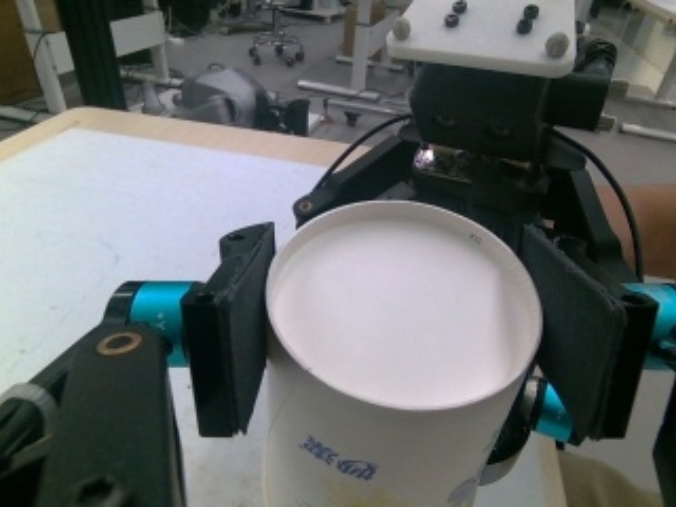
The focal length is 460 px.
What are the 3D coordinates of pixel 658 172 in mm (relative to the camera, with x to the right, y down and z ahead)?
(1569, -399, 2174)

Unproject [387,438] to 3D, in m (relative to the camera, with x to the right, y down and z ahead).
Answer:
(0.008, 0.030, 0.074)

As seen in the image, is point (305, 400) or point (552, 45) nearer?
point (305, 400)

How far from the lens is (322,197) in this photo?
0.177 meters

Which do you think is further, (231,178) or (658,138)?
(658,138)

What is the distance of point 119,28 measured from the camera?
2137 millimetres

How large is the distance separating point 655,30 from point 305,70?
100.34 inches

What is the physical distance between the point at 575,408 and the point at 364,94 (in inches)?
101.98

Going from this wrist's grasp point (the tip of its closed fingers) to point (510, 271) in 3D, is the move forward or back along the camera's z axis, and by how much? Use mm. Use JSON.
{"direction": "back", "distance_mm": 20}

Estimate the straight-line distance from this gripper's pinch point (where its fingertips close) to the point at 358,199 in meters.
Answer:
0.073

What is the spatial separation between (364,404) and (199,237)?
337mm

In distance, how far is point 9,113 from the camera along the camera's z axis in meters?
2.031

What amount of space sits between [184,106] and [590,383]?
211.9cm

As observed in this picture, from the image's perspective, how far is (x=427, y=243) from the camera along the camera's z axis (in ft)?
0.328

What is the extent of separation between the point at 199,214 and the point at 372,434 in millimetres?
370

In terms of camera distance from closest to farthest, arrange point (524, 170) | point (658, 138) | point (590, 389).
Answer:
point (590, 389) → point (524, 170) → point (658, 138)

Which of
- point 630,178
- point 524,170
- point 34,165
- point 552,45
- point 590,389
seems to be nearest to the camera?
point 590,389

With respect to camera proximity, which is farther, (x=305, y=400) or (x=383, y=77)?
(x=383, y=77)

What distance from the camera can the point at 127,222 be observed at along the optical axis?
39.7 cm

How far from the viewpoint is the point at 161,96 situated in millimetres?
2253

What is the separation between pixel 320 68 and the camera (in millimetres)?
2956

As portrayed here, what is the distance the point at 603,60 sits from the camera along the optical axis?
13.9 cm

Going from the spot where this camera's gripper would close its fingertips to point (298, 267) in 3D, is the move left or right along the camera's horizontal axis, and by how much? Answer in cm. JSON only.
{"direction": "left", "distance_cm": 2.2}

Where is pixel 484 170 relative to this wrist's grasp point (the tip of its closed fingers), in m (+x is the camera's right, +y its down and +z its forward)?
(0.039, -0.037, 0.049)

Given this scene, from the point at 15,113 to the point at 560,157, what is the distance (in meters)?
2.452

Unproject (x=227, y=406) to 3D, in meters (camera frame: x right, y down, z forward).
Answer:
(-0.019, 0.026, 0.078)

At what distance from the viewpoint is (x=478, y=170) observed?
0.534 feet
